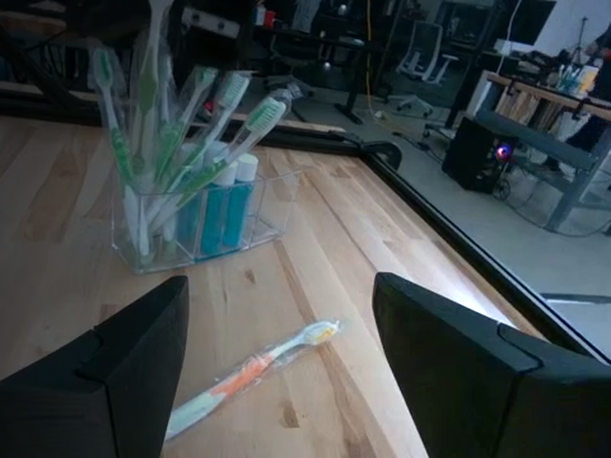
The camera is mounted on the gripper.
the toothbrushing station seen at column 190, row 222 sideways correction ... 6.4 cm left.
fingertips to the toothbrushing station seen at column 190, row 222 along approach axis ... 25.7 cm.
